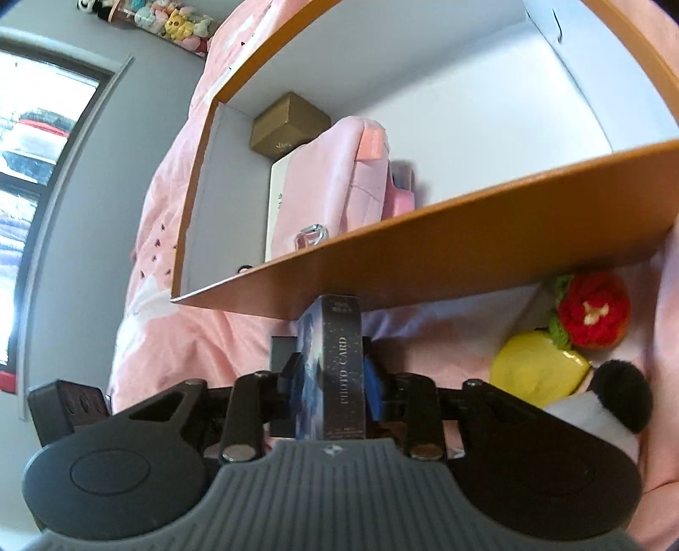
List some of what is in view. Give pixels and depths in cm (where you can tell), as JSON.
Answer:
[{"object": "small gold carton", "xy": [288, 125], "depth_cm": 25.8}, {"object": "card box", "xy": [335, 364], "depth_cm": 13.0}, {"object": "black-and-white plush", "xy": [611, 407]}, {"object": "pink padded pouch", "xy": [331, 186], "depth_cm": 18.1}, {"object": "yellow pouch", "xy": [534, 364], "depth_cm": 13.6}, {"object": "red crocheted flower", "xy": [592, 309], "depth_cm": 10.7}]

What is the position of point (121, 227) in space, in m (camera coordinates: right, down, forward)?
(-0.965, -0.271, 1.181)

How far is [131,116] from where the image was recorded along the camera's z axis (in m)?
1.207

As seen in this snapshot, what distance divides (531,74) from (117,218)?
59.97 inches

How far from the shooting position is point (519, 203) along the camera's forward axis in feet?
0.229

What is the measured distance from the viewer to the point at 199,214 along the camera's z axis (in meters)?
0.235

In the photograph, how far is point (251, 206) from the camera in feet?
0.902

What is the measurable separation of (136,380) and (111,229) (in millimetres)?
1238

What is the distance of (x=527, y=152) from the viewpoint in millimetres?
155

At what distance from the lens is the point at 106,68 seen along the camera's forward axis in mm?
1102

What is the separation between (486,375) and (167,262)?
1.344ft

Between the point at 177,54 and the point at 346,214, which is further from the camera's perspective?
the point at 177,54

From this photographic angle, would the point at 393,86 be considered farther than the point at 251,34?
No

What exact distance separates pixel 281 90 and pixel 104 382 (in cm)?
135.9

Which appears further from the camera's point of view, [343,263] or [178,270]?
[178,270]

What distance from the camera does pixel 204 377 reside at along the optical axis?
0.292 metres

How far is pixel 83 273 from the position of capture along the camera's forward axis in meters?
1.042

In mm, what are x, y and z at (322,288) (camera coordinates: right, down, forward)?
(-6, 1, 144)
